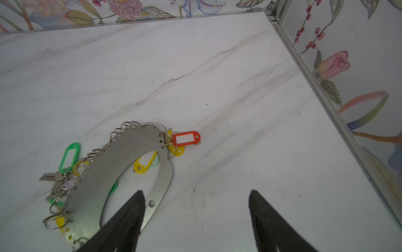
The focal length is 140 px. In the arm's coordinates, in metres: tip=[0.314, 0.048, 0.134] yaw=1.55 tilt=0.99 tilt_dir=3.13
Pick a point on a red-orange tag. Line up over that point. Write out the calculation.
Red-orange tag: pixel (186, 138)
Going straight down, the gripper lands at: (196, 203)
Error right in the image ~ -0.015 m
Error up in the image ~ 0.093 m
Image right, in the arm's axes = (cos(yaw), sin(yaw)) = (cos(1.55), sin(1.55)) = (0.021, 1.000)
Image up, in the arm's axes = (-sin(yaw), cos(yaw)) = (-1.000, 0.021)
Move = error right * image right + error up * image up = -0.015 * (0.021, 1.000) + 0.093 * (-1.000, 0.021) = (-0.093, -0.013) m
New position = tip + move = (0.314, 0.048) + (-0.093, -0.013) = (0.221, 0.035) m
Distance to move = sqrt((-0.093)**2 + (-0.013)**2) = 0.094 m
Lined up already (within 0.02 m)? 0.094 >= 0.02, so no
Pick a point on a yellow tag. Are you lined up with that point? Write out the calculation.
Yellow tag: pixel (144, 164)
Going straight down, the gripper lands at: (196, 203)
Error right in the image ~ -0.082 m
Error up in the image ~ 0.052 m
Image right, in the arm's axes = (cos(yaw), sin(yaw)) = (cos(1.55), sin(1.55)) = (0.021, 1.000)
Image up, in the arm's axes = (-sin(yaw), cos(yaw)) = (-1.000, 0.021)
Move = error right * image right + error up * image up = -0.082 * (0.021, 1.000) + 0.052 * (-1.000, 0.021) = (-0.054, -0.081) m
New position = tip + move = (0.314, 0.048) + (-0.054, -0.081) = (0.260, -0.033) m
Distance to move = sqrt((-0.054)**2 + (-0.081)**2) = 0.097 m
Lined up (within 0.02 m)? 0.097 >= 0.02, so no
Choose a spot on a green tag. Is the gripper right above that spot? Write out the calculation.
Green tag: pixel (69, 157)
Going straight down, the gripper lands at: (196, 203)
Error right in the image ~ -0.209 m
Error up in the image ~ 0.066 m
Image right, in the arm's axes = (cos(yaw), sin(yaw)) = (cos(1.55), sin(1.55)) = (0.021, 1.000)
Image up, in the arm's axes = (-sin(yaw), cos(yaw)) = (-1.000, 0.021)
Move = error right * image right + error up * image up = -0.209 * (0.021, 1.000) + 0.066 * (-1.000, 0.021) = (-0.070, -0.208) m
New position = tip + move = (0.314, 0.048) + (-0.070, -0.208) = (0.244, -0.160) m
Distance to move = sqrt((-0.070)**2 + (-0.208)**2) = 0.219 m
Lined up (within 0.02 m)? 0.219 >= 0.02, so no
